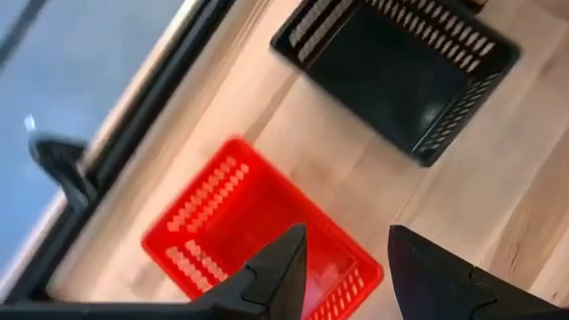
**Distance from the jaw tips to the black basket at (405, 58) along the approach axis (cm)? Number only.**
22.1

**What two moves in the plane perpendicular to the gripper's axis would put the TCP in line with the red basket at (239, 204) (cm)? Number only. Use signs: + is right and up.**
-8.9, -6.6

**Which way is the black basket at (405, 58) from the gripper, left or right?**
right

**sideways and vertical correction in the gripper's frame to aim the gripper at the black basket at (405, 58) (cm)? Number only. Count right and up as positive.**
6.4, 6.2

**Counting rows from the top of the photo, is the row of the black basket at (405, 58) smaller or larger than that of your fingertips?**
smaller

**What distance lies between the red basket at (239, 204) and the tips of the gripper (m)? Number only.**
0.213

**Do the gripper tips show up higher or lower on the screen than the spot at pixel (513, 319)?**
higher

